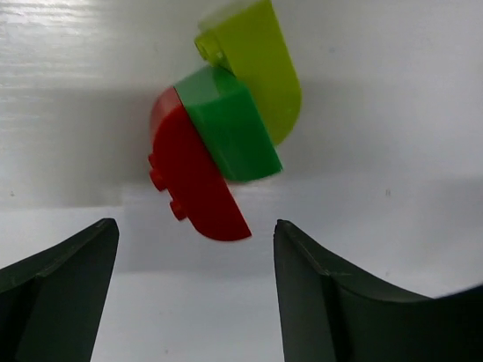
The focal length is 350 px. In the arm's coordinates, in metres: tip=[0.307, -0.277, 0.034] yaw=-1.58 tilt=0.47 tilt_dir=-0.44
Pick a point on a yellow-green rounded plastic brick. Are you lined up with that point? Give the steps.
Yellow-green rounded plastic brick: pixel (241, 40)
Where the gripper would land: (180, 205)
Offset right in the image ≈ 0.016 m
Offset up in the image ≈ 0.075 m
Image right, in the arm's axes = (cos(yaw), sin(yaw)) = (cos(-1.58), sin(-1.58)) = (-0.009, -1.000)
Image up, in the arm's axes = (-sin(yaw), cos(yaw)) = (1.000, -0.009)
Move = offset right · image right + offset up · image up = 0.016 · (-0.009, -1.000) + 0.075 · (1.000, -0.009) = (0.075, -0.017) m
Goal = tip + move = (0.307, -0.277) + (0.075, -0.017) = (0.382, -0.294) m
Distance to move = √(0.075² + (-0.017)²) = 0.077 m
Lined up (within 0.02 m)? 0.077 ≥ 0.02, so no
